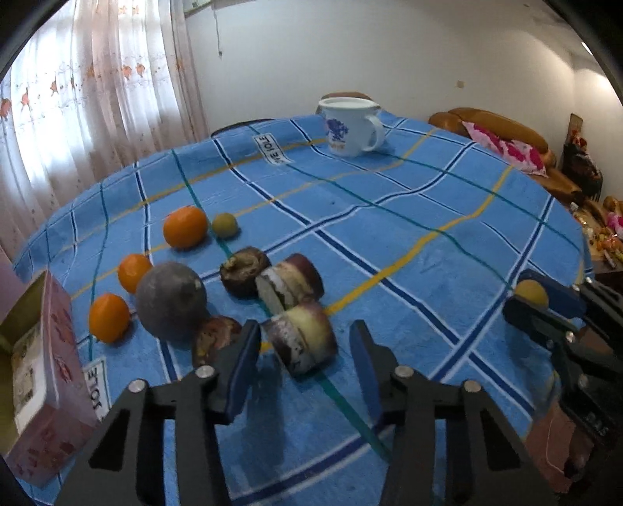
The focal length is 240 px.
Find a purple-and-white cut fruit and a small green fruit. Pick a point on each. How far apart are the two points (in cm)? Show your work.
Purple-and-white cut fruit: at (302, 341), depth ≈ 10.3 cm
Small green fruit: at (225, 225), depth ≈ 21.4 cm
Difference in the image plane ≈ 10.3 cm
Depth difference = 21.4 − 10.3 = 11.1 cm
Total distance = √(difference in the image plane² + depth difference²) = √(10.3² + 11.1²) = 15.1 cm
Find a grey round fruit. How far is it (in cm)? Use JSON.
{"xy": [171, 302], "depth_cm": 11.7}
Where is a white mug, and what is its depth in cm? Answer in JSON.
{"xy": [351, 127], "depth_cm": 33.4}
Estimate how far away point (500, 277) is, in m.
0.14
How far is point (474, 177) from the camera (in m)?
0.25
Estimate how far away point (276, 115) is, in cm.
206.6
